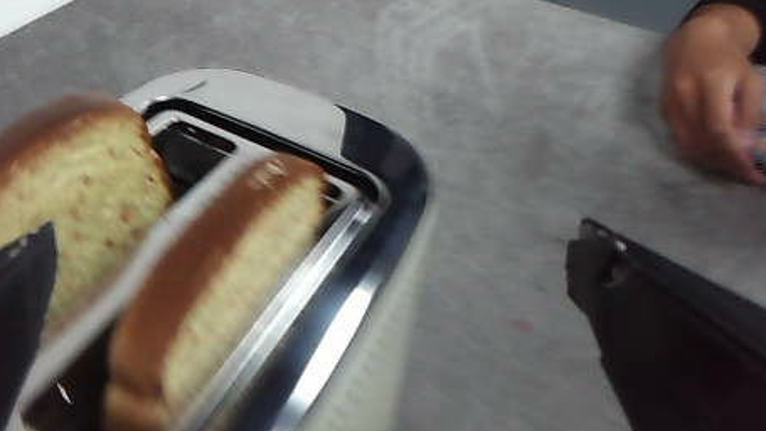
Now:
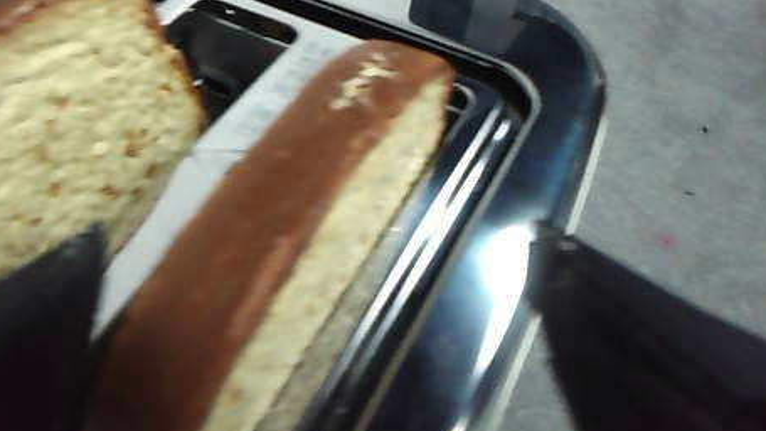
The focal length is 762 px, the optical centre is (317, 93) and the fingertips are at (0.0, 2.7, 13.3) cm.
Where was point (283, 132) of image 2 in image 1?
[221, 199]
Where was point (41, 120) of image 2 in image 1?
[76, 192]
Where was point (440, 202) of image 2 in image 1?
[316, 254]
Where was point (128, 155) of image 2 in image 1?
[122, 220]
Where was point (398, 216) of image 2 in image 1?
[290, 260]
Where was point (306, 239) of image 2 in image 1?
[233, 256]
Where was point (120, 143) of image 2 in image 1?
[118, 212]
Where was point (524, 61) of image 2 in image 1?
[380, 171]
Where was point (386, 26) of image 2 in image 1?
[293, 144]
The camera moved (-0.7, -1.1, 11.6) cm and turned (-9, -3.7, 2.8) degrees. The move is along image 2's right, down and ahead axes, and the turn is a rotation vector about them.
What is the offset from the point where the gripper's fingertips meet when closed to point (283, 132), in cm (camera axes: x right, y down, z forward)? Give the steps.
Match in image 1: (221, 199)
Lens distortion: small
Without the rotation = (221, 199) rotated by (9, 3.7, -2.8) degrees = (274, 82)
Parallax in y = 82 - 132 = -50 px
Pixels from centre = 82 - 93 = -11 px
Depth = (focal length * move down - pixels from centre * move ahead) / parallax = (762 * (-1.1) - (-11) * 11.6) / (-50) = (-838.2 - (-127.6)) / (-50) = -710.6 / (-50) = 14.2 cm
Right of the camera = (x - centre x) * depth / focal length = (283 - 317) * 14.2 / 762 = -0.6 cm
Down from the camera = (y - centre y) * depth / focal length = (132 - 93) * 14.2 / 762 = 0.7 cm
Offset = (right, down, depth) - fingertips = (-0.6, 0.7, 14.2) - (0.0, 2.7, 13.3) = (-0.6, -2.0, 0.9) cm
Would the fingertips close on that exact spot? no
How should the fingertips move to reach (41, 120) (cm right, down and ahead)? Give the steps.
Match in image 1: (76, 192)
Lens distortion: small
Without the rotation = (76, 192) rotated by (9, 3.7, -2.8) degrees = (133, 81)
Parallax in x = 133 - 41 = 92 px
Pixels from centre = 133 - 317 = -184 px
Depth = (focal length * move right - pixels from centre * move ahead) / parallax = (762 * (-0.7) - (-184) * 11.6) / 92 = (-533.4 - (-2134.4)) / 92 = 1601 / 92 = 17.4 cm
Right of the camera = (x - centre x) * depth / focal length = (41 - 317) * 17.4 / 762 = -6.3 cm
Down from the camera = (y - centre y) * depth / focal length = (120 - 93) * 17.4 / 762 = 0.6 cm
Offset = (right, down, depth) - fingertips = (-6.3, 0.6, 17.4) - (0.0, 2.7, 13.3) = (-6.3, -2.1, 4.1) cm
Would the fingertips close on that exact spot? no
